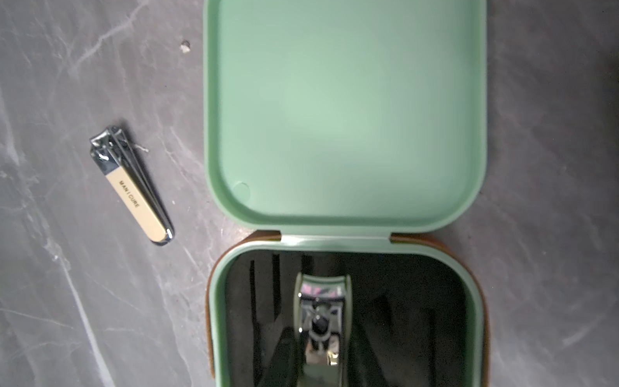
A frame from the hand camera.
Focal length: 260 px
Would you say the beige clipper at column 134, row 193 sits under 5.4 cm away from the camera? no
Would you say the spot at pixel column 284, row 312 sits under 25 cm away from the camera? yes
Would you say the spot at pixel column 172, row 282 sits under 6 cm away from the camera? no
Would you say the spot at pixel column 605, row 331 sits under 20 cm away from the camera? yes
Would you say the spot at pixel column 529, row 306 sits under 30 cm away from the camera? yes
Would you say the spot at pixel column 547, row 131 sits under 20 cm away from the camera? yes
